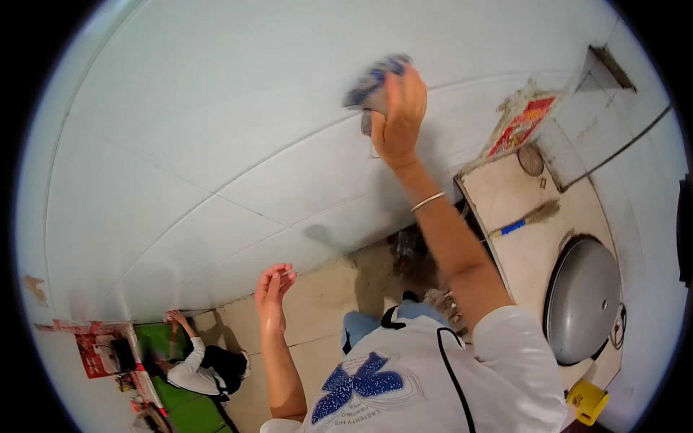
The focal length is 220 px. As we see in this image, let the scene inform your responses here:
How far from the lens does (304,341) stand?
1518mm

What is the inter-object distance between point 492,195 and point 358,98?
0.710 metres

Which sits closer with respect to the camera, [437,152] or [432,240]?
[432,240]

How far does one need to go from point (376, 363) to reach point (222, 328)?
190.5 centimetres

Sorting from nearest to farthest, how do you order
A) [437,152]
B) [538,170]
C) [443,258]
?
[443,258] → [437,152] → [538,170]

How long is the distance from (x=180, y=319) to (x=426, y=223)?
169.3 centimetres

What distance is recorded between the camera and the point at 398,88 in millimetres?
228

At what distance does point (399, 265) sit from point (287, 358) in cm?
114.2

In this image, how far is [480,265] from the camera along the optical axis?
0.994 feet

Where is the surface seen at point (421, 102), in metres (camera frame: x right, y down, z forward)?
(0.095, -0.184, 0.273)

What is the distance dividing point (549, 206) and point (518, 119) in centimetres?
44.6

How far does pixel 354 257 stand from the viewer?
1507 millimetres

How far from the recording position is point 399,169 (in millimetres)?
334

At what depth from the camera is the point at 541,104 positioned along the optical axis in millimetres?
399

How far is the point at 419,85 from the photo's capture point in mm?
247

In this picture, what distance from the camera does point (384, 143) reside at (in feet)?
0.999

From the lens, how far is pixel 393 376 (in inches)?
9.53

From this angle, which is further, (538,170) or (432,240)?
(538,170)

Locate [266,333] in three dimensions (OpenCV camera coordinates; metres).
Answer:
(-0.158, 0.183, 0.342)

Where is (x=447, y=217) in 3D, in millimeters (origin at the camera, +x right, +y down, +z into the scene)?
(136, -18, 313)

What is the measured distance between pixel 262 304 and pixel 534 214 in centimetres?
93.6

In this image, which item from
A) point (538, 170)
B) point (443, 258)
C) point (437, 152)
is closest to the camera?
point (443, 258)
